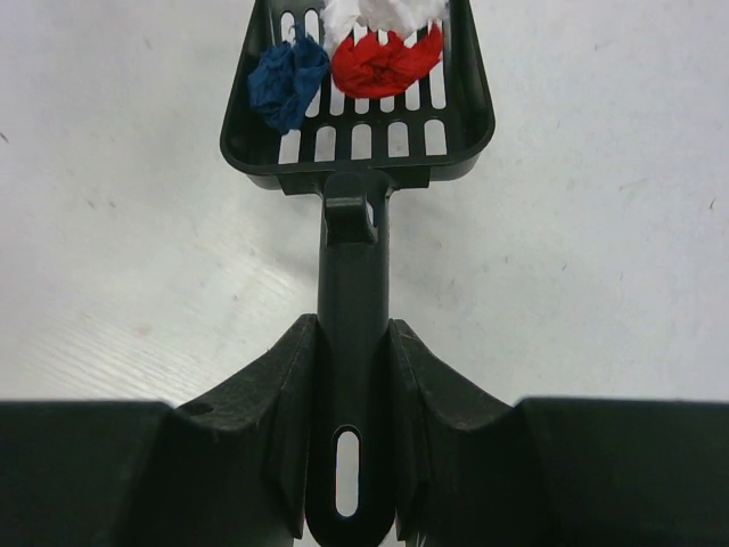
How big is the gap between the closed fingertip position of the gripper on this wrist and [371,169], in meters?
0.05

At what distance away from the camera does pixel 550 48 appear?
0.977 ft

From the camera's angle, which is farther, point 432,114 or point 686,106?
point 686,106

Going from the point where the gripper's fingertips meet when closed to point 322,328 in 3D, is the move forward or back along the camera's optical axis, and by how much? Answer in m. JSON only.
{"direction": "back", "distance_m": 0.020}

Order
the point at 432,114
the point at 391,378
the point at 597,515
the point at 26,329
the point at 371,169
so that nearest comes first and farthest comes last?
the point at 597,515, the point at 391,378, the point at 371,169, the point at 432,114, the point at 26,329

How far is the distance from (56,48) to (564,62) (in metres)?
0.32

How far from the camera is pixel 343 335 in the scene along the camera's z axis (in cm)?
12.6

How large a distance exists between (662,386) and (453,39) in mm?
237

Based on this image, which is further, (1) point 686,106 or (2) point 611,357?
(1) point 686,106

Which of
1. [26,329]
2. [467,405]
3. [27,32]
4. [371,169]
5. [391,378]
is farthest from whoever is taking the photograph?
[27,32]

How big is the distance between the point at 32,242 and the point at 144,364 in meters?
0.09

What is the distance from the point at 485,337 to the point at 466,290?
30mm

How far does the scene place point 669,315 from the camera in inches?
10.99

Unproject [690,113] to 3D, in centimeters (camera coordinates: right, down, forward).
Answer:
(22.5, -10.8, 30.3)

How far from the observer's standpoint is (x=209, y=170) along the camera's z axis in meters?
0.26

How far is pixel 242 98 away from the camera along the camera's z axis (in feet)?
0.58

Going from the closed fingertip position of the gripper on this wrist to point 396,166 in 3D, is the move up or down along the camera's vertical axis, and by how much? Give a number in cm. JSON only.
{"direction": "up", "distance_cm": 5.4}

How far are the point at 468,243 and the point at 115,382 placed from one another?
214mm

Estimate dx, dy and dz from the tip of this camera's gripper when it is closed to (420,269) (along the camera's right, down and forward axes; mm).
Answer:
(38, -20, 117)

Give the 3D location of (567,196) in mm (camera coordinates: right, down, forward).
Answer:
(131, -48, 284)

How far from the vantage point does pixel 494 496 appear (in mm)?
44

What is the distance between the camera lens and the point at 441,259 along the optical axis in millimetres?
268

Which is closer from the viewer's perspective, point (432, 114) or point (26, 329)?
point (432, 114)

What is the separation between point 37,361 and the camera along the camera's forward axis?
9.32 inches

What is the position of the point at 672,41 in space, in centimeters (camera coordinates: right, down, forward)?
(21.7, -16.1, 30.9)

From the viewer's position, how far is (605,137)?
0.29 meters

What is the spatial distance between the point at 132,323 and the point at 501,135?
247 mm
